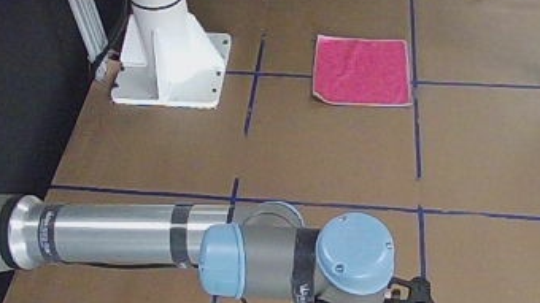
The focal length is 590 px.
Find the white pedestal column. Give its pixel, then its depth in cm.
(165, 57), 136.2 cm
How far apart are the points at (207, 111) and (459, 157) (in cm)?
59.9
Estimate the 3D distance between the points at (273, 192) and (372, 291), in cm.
72.0
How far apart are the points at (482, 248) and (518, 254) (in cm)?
7.2
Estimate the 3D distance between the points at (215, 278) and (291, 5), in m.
1.248
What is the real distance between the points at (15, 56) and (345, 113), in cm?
73.0
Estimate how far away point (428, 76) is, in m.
1.470
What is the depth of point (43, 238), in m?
0.714
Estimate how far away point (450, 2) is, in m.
1.651
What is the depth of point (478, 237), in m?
1.197
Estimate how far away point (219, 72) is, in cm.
145.5
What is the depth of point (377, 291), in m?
0.579
